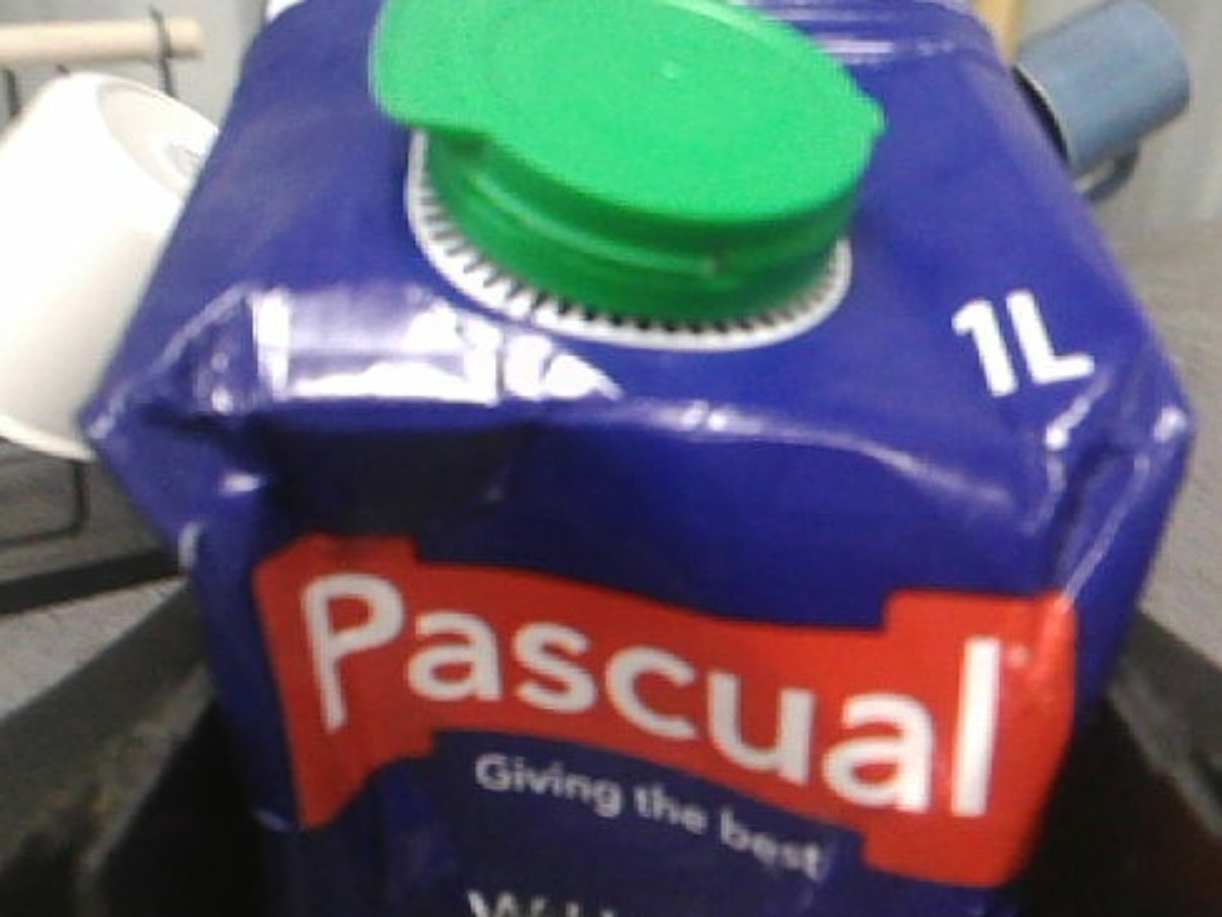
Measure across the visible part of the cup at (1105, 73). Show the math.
Actual span ~ 6.4 cm
Edges: (1073, 16), (1143, 138)
Apparent span = sqrt((1143 - 1073)**2 + (138 - 16)**2) = 141 px
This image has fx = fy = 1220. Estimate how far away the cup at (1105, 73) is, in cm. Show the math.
Depth = focal length * actual span / apparent span = 1220 * 6.4 / 141 = 55.4 cm
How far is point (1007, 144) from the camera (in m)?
0.086
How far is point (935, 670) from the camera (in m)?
0.070
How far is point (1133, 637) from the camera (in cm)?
8.4
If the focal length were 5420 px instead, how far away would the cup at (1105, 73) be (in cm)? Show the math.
Depth = focal length * actual span / apparent span = 5420 * 6.4 / 141 = 246.0 cm
